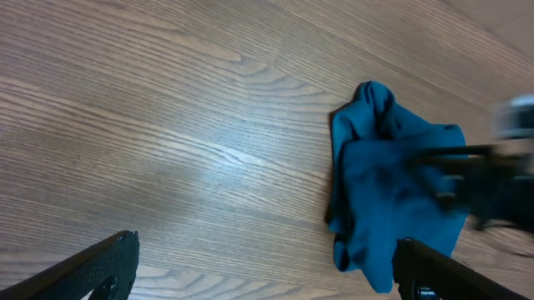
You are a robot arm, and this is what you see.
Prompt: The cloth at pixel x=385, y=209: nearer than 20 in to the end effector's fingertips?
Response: Yes.

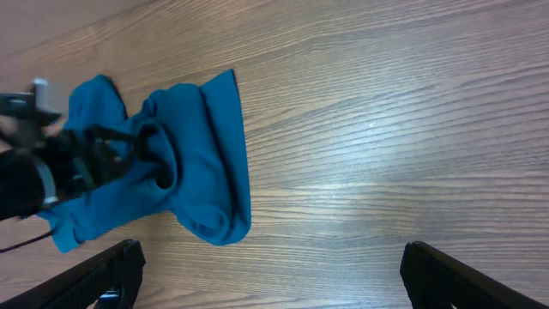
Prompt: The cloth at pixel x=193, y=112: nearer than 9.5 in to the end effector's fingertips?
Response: No.

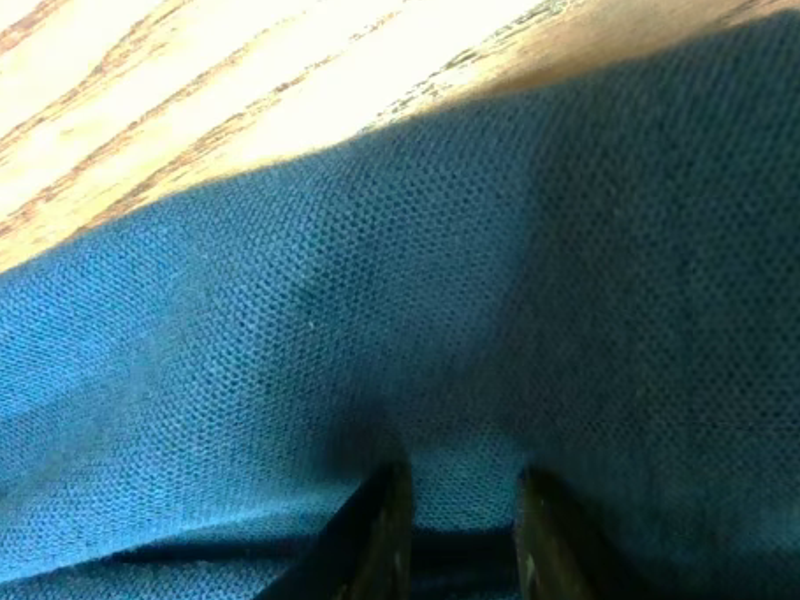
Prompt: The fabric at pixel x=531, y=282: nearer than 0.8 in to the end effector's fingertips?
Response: No.

